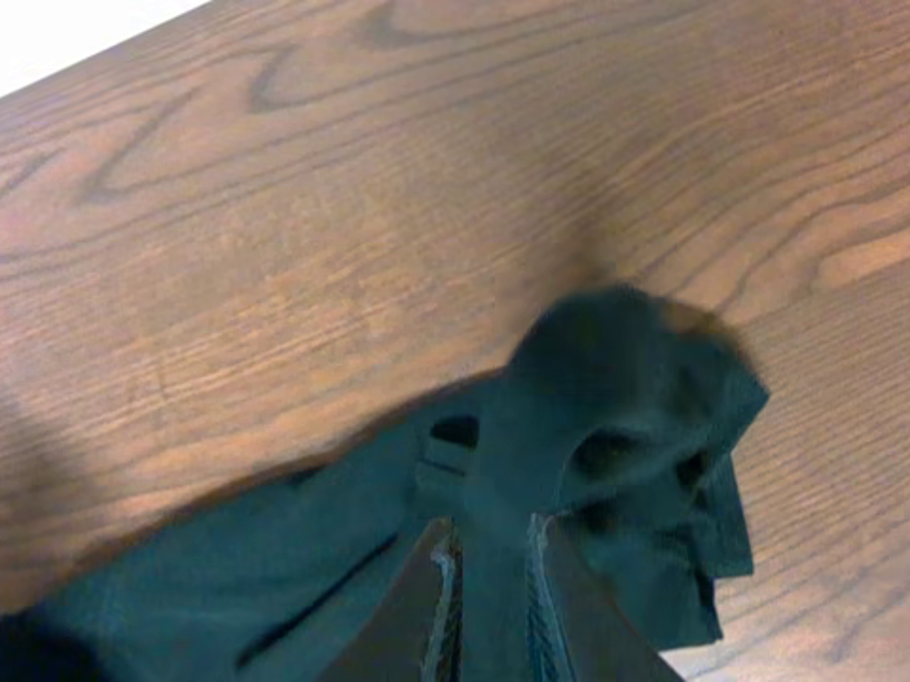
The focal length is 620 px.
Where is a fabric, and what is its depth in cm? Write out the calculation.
Location: (205, 597)
Opposite edges: (67, 586), (731, 450)
Span in the image = √((731 − 67)² + (586 − 450)²) = 678 px
Actual span ≈ 39.6 cm
Depth = focal length × actual span / span in the image = 620 × 39.6 / 678 = 36.2 cm
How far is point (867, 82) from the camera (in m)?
0.354
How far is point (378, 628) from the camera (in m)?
0.061
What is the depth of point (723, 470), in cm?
32.7
